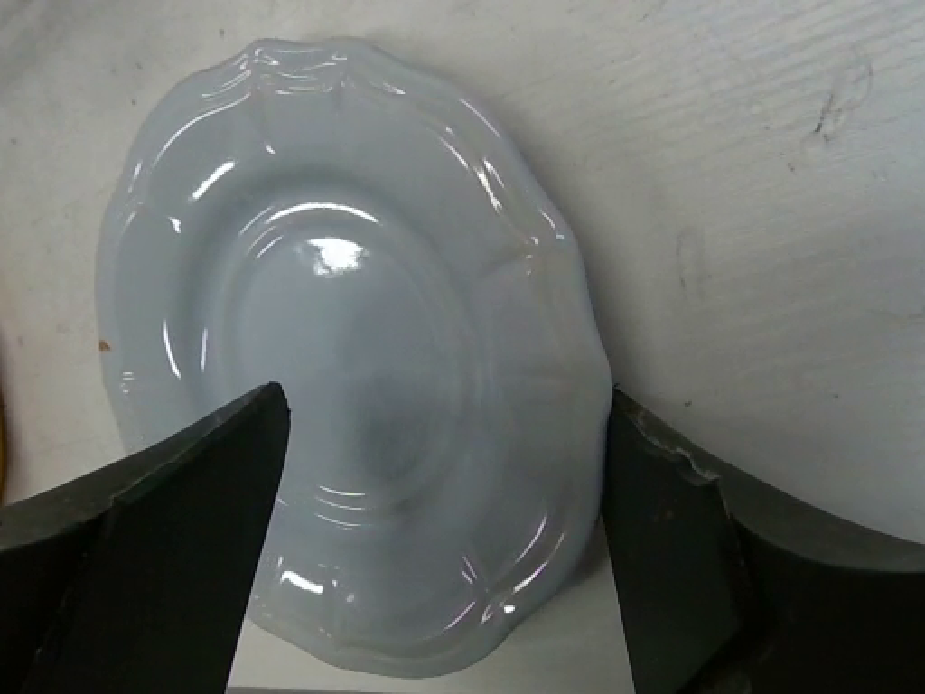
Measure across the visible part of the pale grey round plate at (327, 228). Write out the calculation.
Actual size ≈ 14.3 cm
Opposite edges: (174, 90), (539, 604)
Size in pixels = √((539 − 174)² + (604 − 90)²) = 630 px
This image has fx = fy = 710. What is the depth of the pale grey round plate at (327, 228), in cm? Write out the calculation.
Distance from the camera = focal length × actual size ÷ size in pixels = 710 × 14.3 ÷ 630 = 16.1 cm
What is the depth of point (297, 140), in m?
0.155
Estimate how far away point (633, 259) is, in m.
0.142
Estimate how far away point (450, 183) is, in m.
0.142
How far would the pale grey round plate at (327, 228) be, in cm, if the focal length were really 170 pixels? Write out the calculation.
Distance from the camera = focal length × actual size ÷ size in pixels = 170 × 14.3 ÷ 630 = 3.9 cm
